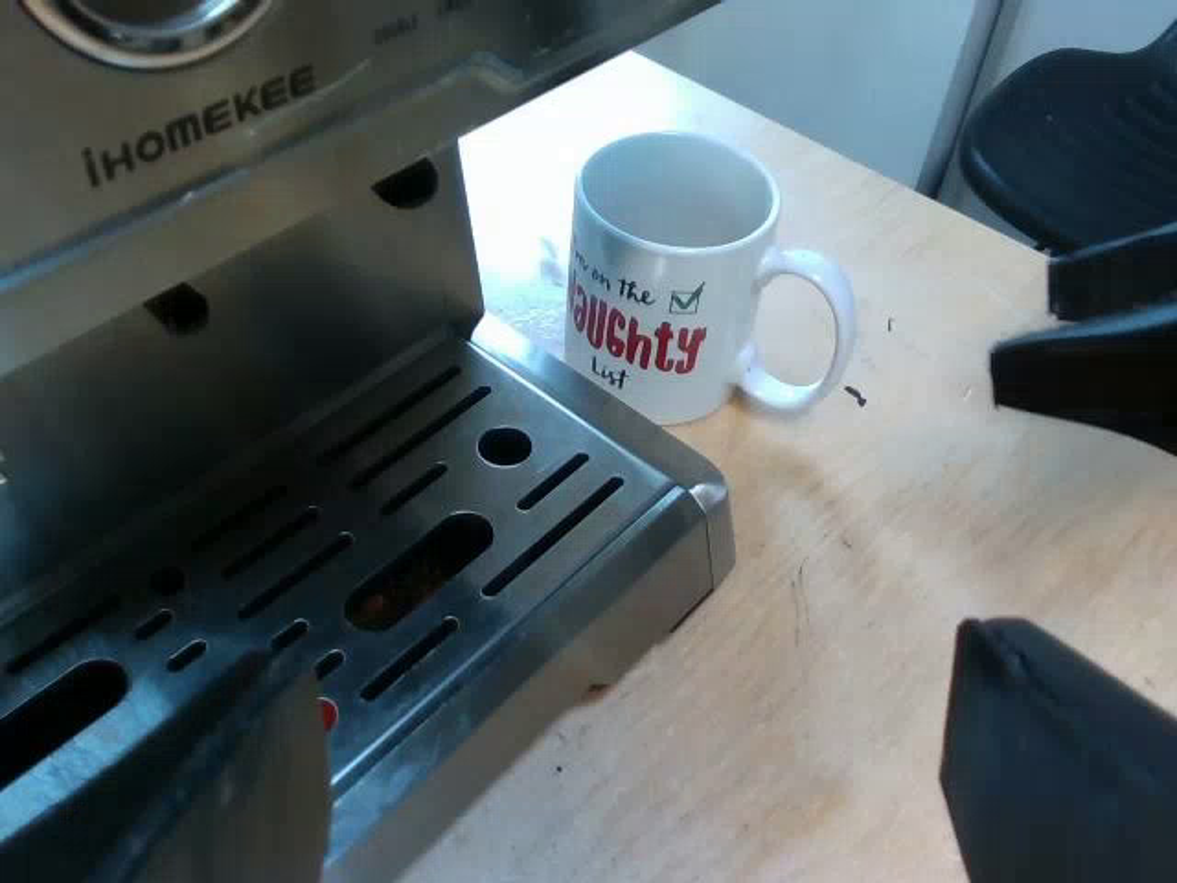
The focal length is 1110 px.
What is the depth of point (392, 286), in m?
0.379
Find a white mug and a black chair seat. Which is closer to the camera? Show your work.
White mug: at (672, 275), depth ≈ 41.1 cm
Black chair seat: at (1076, 102), depth ≈ 104.7 cm
Compare the depths: 41.1 < 104.7
Answer: white mug
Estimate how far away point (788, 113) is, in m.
1.407
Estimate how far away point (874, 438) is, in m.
0.482
